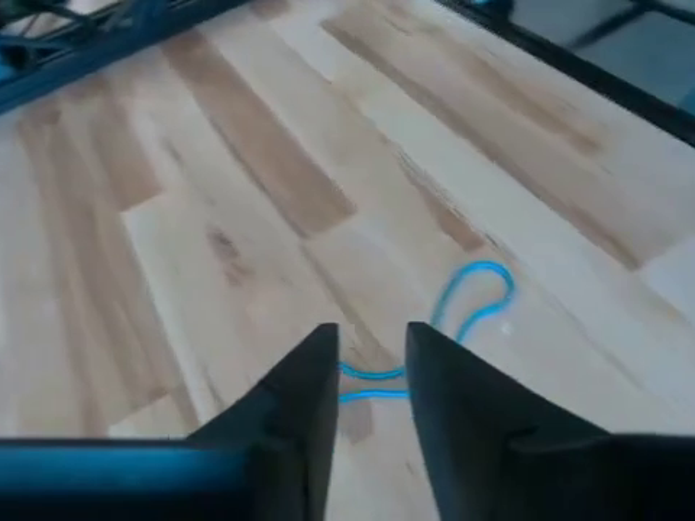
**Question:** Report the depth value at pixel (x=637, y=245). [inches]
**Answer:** About 9.6 in from the camera.

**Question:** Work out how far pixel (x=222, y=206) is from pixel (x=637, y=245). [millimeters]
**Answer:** I'd say 242 mm.

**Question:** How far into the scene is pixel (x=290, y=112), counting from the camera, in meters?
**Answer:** 0.352 m, roughly.

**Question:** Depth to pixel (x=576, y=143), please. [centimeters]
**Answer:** 29.2 cm, roughly.

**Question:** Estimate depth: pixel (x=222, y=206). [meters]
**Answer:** I'd say 0.306 m.

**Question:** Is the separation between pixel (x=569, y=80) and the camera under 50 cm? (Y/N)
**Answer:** Y

